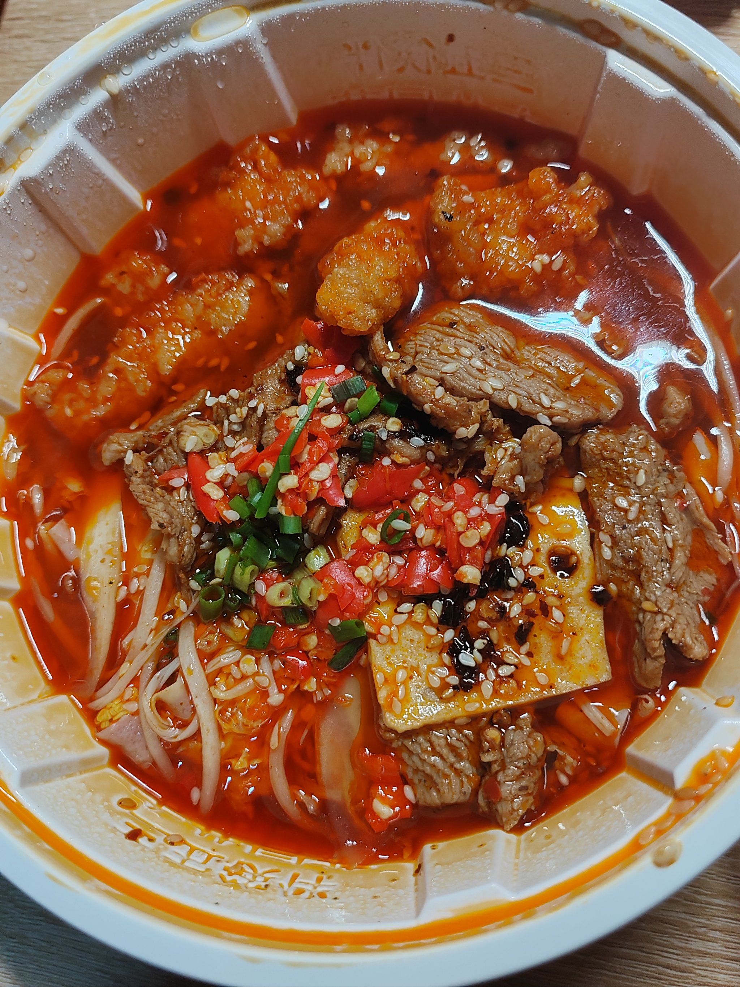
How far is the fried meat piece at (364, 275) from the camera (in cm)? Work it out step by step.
Edge pixels: (374, 217), (374, 332)
True span ≈ 2.7 cm
Span in pixels = 332 − 217 = 115 px
Focal length ≈ 770 px
Distance = focal length × true span / span in pixels = 770 × 2.7 / 115 = 18.1 cm
